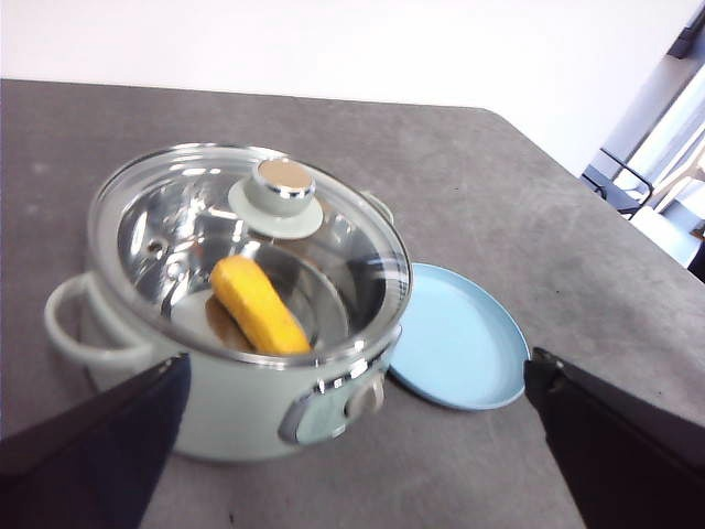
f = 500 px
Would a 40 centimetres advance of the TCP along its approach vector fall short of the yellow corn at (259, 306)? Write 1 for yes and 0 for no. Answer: 0
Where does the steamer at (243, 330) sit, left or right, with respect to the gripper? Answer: Left.
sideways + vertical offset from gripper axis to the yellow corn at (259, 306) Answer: Left 8.0 centimetres and down 9.8 centimetres.
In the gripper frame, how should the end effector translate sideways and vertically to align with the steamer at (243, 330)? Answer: Left 9.4 centimetres and down 11.8 centimetres.
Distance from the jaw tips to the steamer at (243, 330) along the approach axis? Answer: About 24.4 centimetres.
